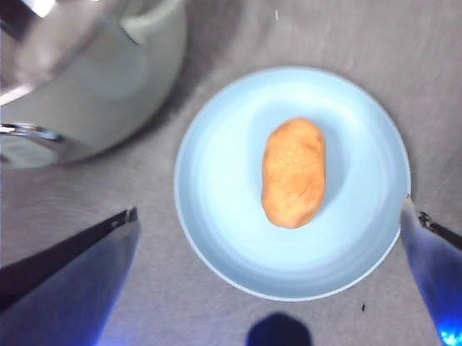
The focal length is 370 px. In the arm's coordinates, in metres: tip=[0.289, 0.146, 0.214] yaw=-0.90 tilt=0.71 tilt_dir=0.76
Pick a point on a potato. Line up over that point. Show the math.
Potato: at (293, 170)
Going straight down, the gripper lands at: (287, 252)
Gap right in the picture ≈ 0.006 m
Gap up in the picture ≈ 0.056 m
Picture right, in the arm's axes = (cos(yaw), sin(yaw)) = (cos(-0.90), sin(-0.90)) = (0.622, -0.783)
Picture up, in the arm's axes = (-sin(yaw), cos(yaw)) = (0.783, 0.622)
Move = gap right * picture right + gap up * picture up = 0.006 * (0.622, -0.783) + 0.056 * (0.783, 0.622) = (0.048, 0.030) m
New position = tip + move = (0.289, 0.146) + (0.048, 0.030) = (0.337, 0.176) m
Distance to move = sqrt(0.048^2 + 0.030^2) = 0.057 m
Lined up to begin with (within 0.02 m)? 0.057 >= 0.02, so no
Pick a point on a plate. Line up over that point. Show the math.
Plate: at (216, 195)
Going straight down, the gripper lands at: (287, 252)
Gap right in the picture ≈ -0.064 m
Gap up in the picture ≈ 0.048 m
Picture right, in the arm's axes = (cos(yaw), sin(yaw)) = (cos(-0.90), sin(-0.90)) = (0.622, -0.783)
Picture up, in the arm's axes = (-sin(yaw), cos(yaw)) = (0.783, 0.622)
Move = gap right * picture right + gap up * picture up = -0.064 * (0.622, -0.783) + 0.048 * (0.783, 0.622) = (-0.002, 0.080) m
New position = tip + move = (0.289, 0.146) + (-0.002, 0.080) = (0.287, 0.226) m
Distance to move = sqrt((-0.002)^2 + 0.080^2) = 0.080 m
Lined up to begin with (within 0.02 m)? 0.080 >= 0.02, so no
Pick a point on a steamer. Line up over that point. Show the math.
Steamer: at (126, 71)
Going straight down, the gripper lands at: (287, 252)
Gap right in the picture ≈ -0.119 m
Gap up in the picture ≈ 0.125 m
Picture right, in the arm's axes = (cos(yaw), sin(yaw)) = (cos(-0.90), sin(-0.90)) = (0.622, -0.783)
Picture up, in the arm's axes = (-sin(yaw), cos(yaw)) = (0.783, 0.622)
Move = gap right * picture right + gap up * picture up = -0.119 * (0.622, -0.783) + 0.125 * (0.783, 0.622) = (0.024, 0.171) m
New position = tip + move = (0.289, 0.146) + (0.024, 0.171) = (0.313, 0.317) m
Distance to move = sqrt(0.024^2 + 0.171^2) = 0.173 m
Lined up to begin with (within 0.02 m)? 0.173 >= 0.02, so no
